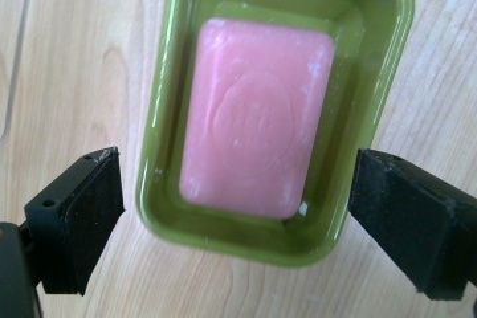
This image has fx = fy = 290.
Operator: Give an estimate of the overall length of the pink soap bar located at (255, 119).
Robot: 7.6cm
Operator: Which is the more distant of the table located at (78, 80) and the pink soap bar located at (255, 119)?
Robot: the table
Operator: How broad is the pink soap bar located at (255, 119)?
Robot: 5.2cm
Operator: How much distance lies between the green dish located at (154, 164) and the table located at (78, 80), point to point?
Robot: 7.3cm
